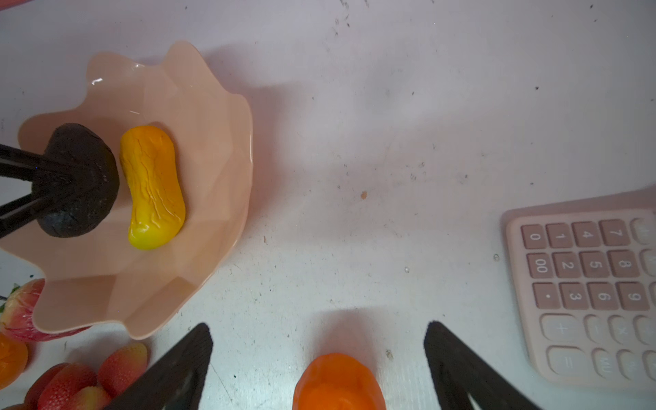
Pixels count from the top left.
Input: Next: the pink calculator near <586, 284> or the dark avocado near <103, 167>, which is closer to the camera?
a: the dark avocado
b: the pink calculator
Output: b: the pink calculator
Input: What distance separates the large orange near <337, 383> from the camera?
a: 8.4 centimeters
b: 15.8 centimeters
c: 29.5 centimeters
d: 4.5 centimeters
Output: b: 15.8 centimeters
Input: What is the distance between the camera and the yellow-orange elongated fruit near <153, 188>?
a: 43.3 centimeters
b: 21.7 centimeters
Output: b: 21.7 centimeters
